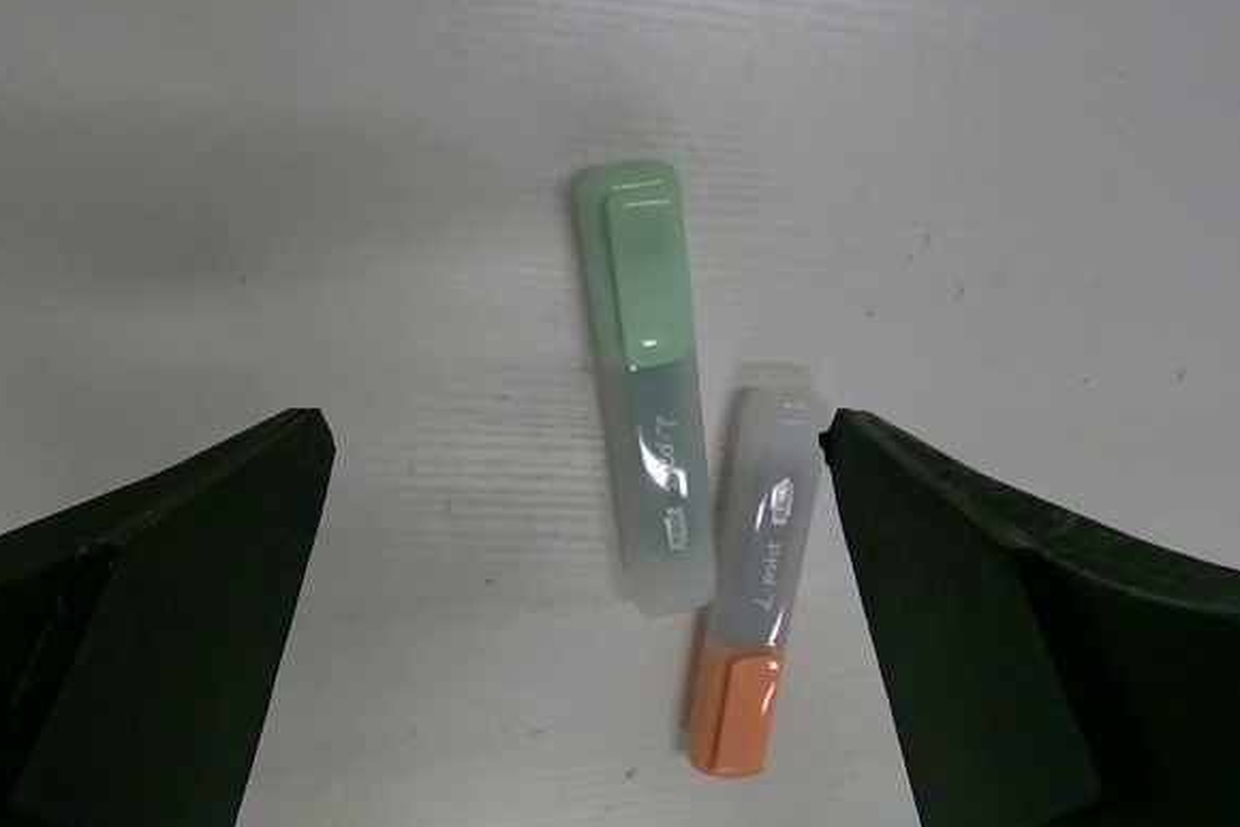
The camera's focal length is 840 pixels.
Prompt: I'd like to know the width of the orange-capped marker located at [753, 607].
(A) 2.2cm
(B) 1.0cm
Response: (A) 2.2cm

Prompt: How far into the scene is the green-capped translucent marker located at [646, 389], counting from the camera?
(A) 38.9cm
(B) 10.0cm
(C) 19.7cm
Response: (C) 19.7cm

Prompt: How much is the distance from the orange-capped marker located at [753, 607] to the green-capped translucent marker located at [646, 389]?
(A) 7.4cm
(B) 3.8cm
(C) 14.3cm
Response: (A) 7.4cm

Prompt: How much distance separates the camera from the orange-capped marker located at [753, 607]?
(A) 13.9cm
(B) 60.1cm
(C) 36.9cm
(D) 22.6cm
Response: (D) 22.6cm

